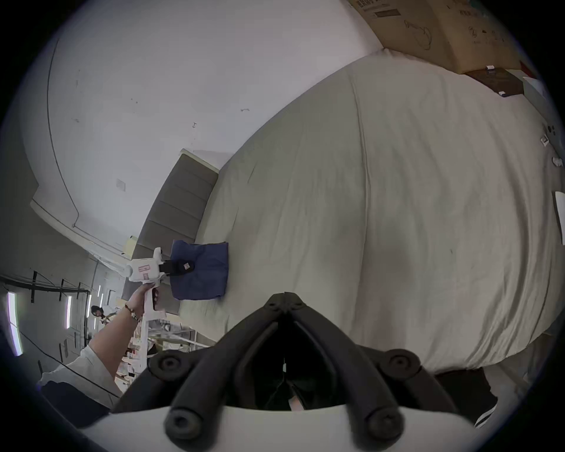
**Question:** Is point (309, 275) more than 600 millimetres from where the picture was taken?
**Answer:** nope

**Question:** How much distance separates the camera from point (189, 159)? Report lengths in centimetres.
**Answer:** 113.8

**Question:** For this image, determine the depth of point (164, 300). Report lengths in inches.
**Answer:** 29.3

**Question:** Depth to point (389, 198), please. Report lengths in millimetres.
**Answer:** 237

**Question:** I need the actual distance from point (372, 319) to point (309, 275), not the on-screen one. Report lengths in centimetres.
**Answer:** 13.7

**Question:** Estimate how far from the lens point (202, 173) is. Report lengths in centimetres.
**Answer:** 119.6

